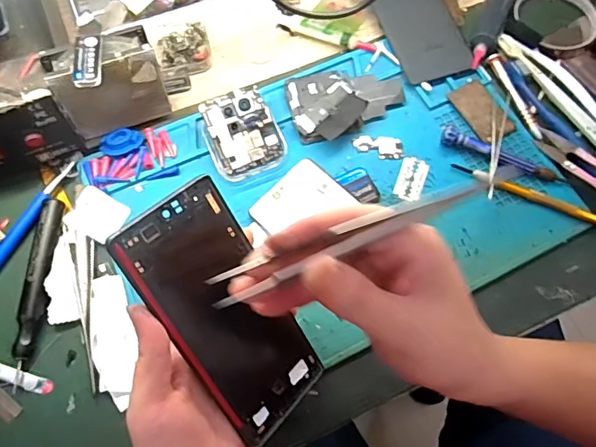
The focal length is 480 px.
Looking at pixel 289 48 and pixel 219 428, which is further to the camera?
pixel 289 48

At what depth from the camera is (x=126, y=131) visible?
41.8 centimetres

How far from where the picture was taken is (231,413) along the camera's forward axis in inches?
11.85

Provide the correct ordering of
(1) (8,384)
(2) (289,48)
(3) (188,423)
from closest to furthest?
(3) (188,423) → (1) (8,384) → (2) (289,48)

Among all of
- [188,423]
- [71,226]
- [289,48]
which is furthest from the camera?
[289,48]

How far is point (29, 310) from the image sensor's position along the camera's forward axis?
1.195ft

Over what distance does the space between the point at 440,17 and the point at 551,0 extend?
0.438ft

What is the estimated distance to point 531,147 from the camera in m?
0.436

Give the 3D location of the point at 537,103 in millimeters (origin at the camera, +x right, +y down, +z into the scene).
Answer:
(225, -113, 450)

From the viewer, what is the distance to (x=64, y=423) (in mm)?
351

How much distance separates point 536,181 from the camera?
16.65 inches

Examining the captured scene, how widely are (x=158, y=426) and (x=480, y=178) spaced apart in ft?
1.038

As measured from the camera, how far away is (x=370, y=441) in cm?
72.8

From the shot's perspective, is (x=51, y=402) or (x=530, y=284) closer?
(x=51, y=402)

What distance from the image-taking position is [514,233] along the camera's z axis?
40.8cm

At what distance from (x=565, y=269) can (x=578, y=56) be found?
0.233 m

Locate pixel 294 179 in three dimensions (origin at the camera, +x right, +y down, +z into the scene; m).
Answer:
(-0.003, -0.038, 0.416)

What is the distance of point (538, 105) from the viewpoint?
0.450 meters

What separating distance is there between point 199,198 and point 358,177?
17.4cm

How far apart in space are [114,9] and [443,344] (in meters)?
0.451

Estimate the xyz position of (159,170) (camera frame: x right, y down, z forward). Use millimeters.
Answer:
(-120, -46, 418)

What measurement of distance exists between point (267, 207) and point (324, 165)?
6.4 centimetres

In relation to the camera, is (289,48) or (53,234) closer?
(53,234)
